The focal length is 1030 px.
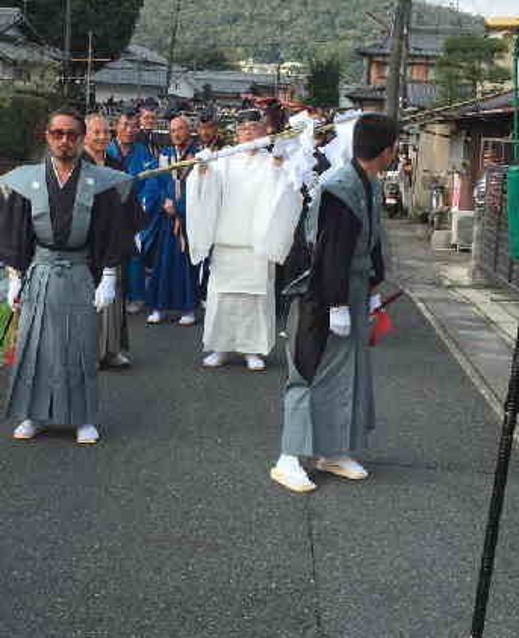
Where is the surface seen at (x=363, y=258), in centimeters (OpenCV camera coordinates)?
(57, -33, 564)

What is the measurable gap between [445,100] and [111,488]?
23.6 meters

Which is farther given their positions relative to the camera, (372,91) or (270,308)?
(372,91)

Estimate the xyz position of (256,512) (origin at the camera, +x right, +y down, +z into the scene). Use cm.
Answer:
(-1, 96, 513)

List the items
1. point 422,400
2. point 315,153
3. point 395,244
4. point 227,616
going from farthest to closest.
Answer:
point 395,244 > point 315,153 > point 422,400 > point 227,616

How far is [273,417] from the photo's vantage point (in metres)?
6.96

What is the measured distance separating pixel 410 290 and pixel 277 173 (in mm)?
6395

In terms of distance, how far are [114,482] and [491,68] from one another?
2381 centimetres

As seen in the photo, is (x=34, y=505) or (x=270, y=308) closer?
(x=34, y=505)

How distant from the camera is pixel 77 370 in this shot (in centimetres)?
623

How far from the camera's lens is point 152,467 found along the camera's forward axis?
18.9 ft

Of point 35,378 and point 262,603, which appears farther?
point 35,378

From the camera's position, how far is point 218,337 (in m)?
8.47

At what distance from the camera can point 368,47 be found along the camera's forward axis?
6588 cm

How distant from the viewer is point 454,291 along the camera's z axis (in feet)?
47.3

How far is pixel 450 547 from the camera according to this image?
4.75m

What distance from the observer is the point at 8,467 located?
570 cm

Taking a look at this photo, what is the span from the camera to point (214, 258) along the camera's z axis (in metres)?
8.77

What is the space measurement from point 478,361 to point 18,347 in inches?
178

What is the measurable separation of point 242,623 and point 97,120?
209 inches

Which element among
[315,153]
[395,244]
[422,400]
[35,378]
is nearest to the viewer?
[35,378]

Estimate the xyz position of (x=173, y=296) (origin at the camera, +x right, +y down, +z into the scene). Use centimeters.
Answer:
(-88, -23, 1048)

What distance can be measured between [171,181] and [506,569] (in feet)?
22.5
